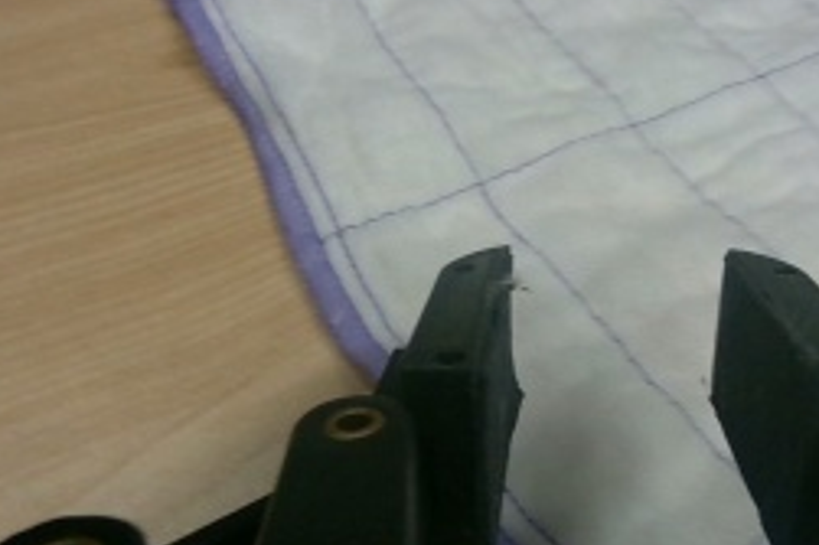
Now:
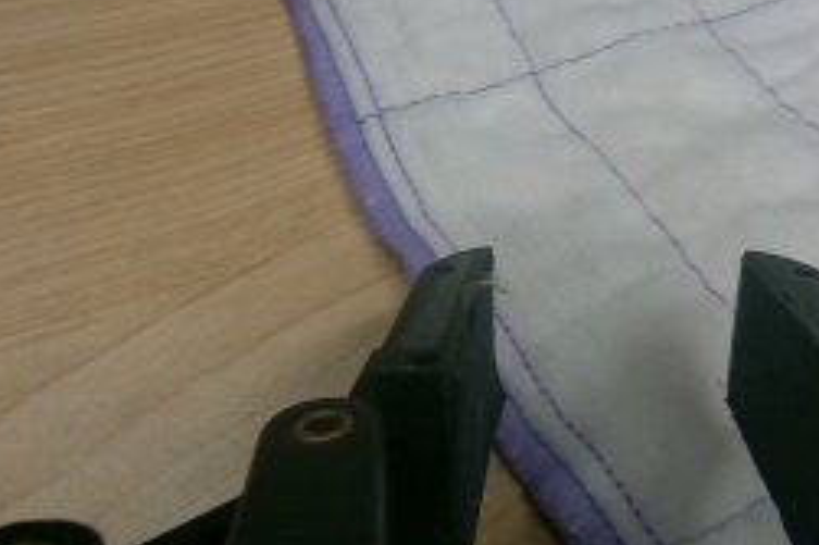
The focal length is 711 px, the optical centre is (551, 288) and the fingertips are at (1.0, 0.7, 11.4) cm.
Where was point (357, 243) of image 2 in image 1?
[328, 360]
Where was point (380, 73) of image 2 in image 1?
[338, 193]
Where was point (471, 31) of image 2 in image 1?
[420, 147]
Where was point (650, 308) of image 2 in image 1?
[598, 405]
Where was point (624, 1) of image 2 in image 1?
[559, 110]
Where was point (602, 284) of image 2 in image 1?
[553, 386]
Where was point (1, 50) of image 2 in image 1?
out of view
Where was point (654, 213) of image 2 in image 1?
[596, 313]
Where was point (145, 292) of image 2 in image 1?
[131, 421]
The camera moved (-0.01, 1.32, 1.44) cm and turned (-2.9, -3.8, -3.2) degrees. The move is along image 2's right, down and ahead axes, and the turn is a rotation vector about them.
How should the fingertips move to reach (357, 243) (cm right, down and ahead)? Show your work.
In image 1: (328, 360)
Lens distortion: small
Corrected for the turn = (328, 360) rotated by (2.9, 3.8, 3.2) degrees = (377, 312)
Disparity in y = 312 - 243 = 69 px
Pixels from centre = 312 - 288 = 24 px
Depth = (focal length * move down - pixels from centre * move ahead) / disparity = (711 * 1.32 - 24 * 1.44) / 69 = (938.52 - 34.56) / 69 = 903.96 / 69 = 13.1 cm
Right of the camera = (x - centre x) * depth / focal length = (357 - 551) * 13.1 / 711 = -3.6 cm
Down from the camera = (y - centre y) * depth / focal length = (243 - 288) * 13.1 / 711 = -0.8 cm
Offset = (right, down, depth) - fingertips = (-3.6, -0.8, 13.1) - (1.0, 0.7, 11.4) = (-4.6, -1.5, 1.7) cm
Is that point where the fingertips would close? no
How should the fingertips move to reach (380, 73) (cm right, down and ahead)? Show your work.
In image 1: (338, 193)
Lens distortion: small
Corrected for the turn = (338, 193) rotated by (2.9, 3.8, 3.2) degrees = (393, 148)
Disparity in y = 148 - 73 = 75 px
Pixels from centre = 148 - 288 = -140 px
Depth = (focal length * move down - pixels from centre * move ahead) / disparity = (711 * 1.32 - (-140) * 1.44) / 75 = (938.52 - (-201.6)) / 75 = 1140.12 / 75 = 15.2 cm
Right of the camera = (x - centre x) * depth / focal length = (380 - 551) * 15.2 / 711 = -3.7 cm
Down from the camera = (y - centre y) * depth / focal length = (73 - 288) * 15.2 / 711 = -4.6 cm
Offset = (right, down, depth) - fingertips = (-3.7, -4.6, 15.2) - (1.0, 0.7, 11.4) = (-4.7, -5.3, 3.8) cm
Is that point where the fingertips would close? no
